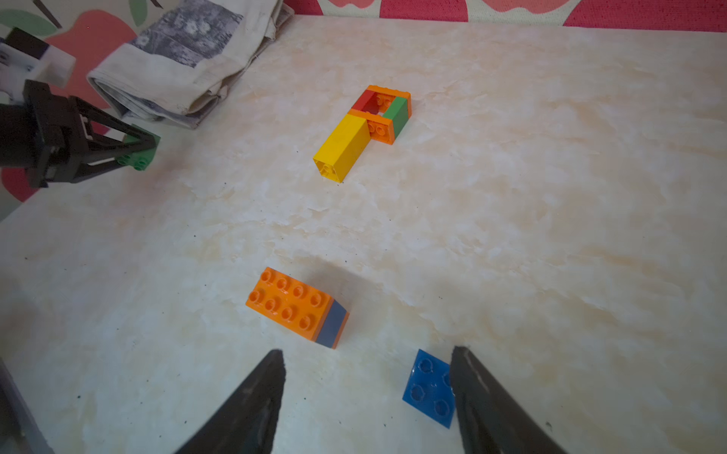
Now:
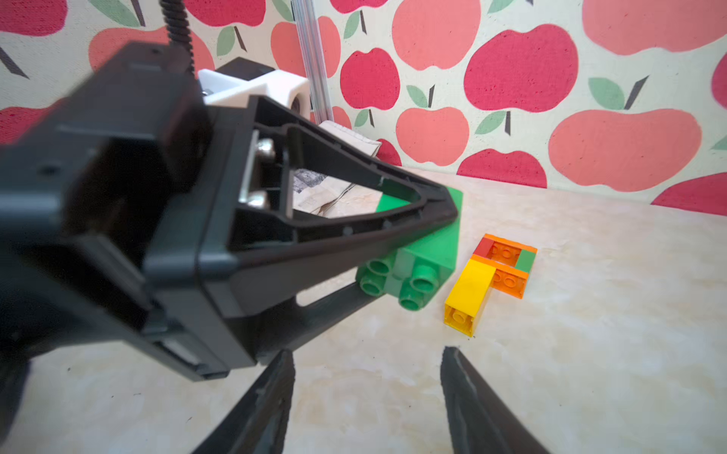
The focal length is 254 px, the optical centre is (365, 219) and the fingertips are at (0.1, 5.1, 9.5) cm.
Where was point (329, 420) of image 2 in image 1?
[223, 256]
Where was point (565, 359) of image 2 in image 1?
[407, 187]
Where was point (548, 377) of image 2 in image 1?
[389, 202]
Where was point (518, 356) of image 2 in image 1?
[372, 191]
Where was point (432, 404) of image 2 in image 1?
[299, 234]
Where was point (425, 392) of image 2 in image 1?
[295, 227]
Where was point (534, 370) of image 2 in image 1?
[381, 199]
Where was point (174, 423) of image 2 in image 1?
[114, 276]
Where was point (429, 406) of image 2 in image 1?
[296, 236]
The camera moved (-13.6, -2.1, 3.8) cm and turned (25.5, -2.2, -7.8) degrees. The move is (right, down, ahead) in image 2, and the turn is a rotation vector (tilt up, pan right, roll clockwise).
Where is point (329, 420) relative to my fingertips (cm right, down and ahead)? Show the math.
Same point in image 1: (223, 256)
Lens distortion: small
With the camera's turn undone = (223, 256) rotated by (-25.5, 2.2, 7.8) degrees = (201, 362)
Parallax in x = 201 - 329 = -128 px
Pixels from centre = 201 - 365 = -164 px
Depth = (focal length × move right - pixels from centre × move ahead) / parallax = (254 × (-13.6) - (-164) × 3.8) / (-128) = (-3454.4 - (-623.2)) / (-128) = -2831.2 / (-128) = 22.1 cm
Right of the camera ≈ -3.1 cm
Down from the camera ≈ 16.4 cm
From the fingertips = (right, down, depth) - fingertips = (-3.1, 16.4, 22.1) - (0.1, 5.1, 9.5) = (-3.2, 11.3, 12.6) cm
Would closing now pinch that exact spot? no
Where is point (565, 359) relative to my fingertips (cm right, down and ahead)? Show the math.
Same point in image 1: (407, 187)
Lens distortion: small
With the camera's turn undone = (407, 187) rotated by (-25.5, 2.2, 7.8) degrees = (416, 310)
Parallax in x = 416 - 565 = -149 px
Pixels from centre = 416 - 365 = 51 px
Depth = (focal length × move right - pixels from centre × move ahead) / parallax = (254 × (-13.6) - 51 × 3.8) / (-149) = (-3454.4 - 193.8) / (-149) = -3648.2 / (-149) = 24.5 cm
Right of the camera ≈ 19.3 cm
Down from the camera ≈ 12.7 cm
From the fingertips = (right, down, depth) - fingertips = (19.3, 12.7, 24.5) - (0.1, 5.1, 9.5) = (19.2, 7.6, 15.0) cm
Would closing now pinch that exact spot? no
